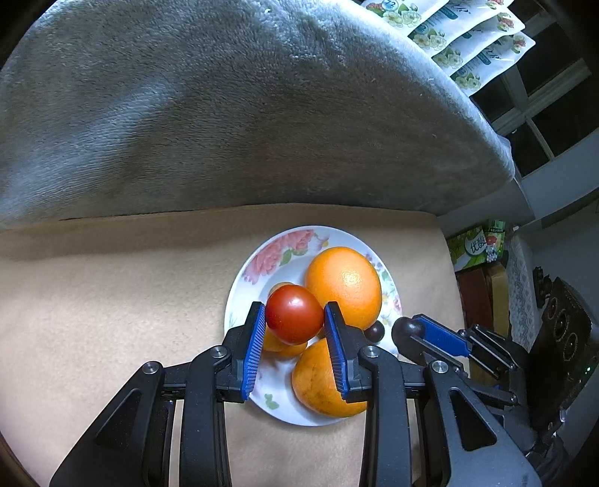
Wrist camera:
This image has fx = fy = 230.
### I want to know how far the point at (x=301, y=361) is from the tomato at pixel (x=294, y=314).
0.075 m

### How far does the point at (x=415, y=114) lie from the point of view of this shot?
0.135 m

### What's the additional depth of the point at (x=195, y=76) compared with the point at (x=203, y=429)?
0.040 m

### Judging from the image, how far is the point at (x=203, y=429) from the point at (x=422, y=144)?
0.238 m

### What is the depth value of the tomato at pixel (x=294, y=314)?
0.110 m

### Work out whether the point at (x=422, y=144) or the point at (x=294, y=103) is the more distant one.
the point at (x=422, y=144)

### How far into the scene is the point at (x=301, y=361), counting from the camera?
0.161 m

